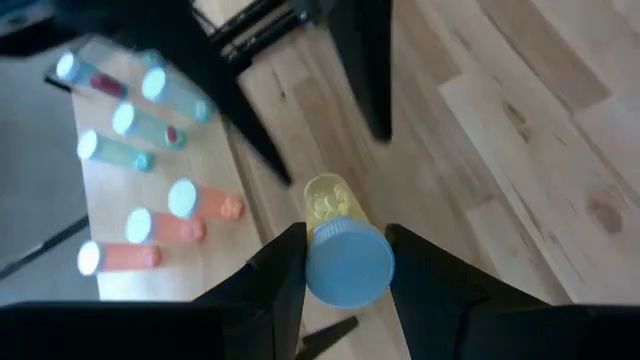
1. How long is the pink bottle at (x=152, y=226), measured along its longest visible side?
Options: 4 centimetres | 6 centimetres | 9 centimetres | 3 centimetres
6 centimetres
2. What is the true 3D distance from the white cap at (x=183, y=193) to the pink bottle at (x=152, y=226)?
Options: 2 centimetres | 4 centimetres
4 centimetres
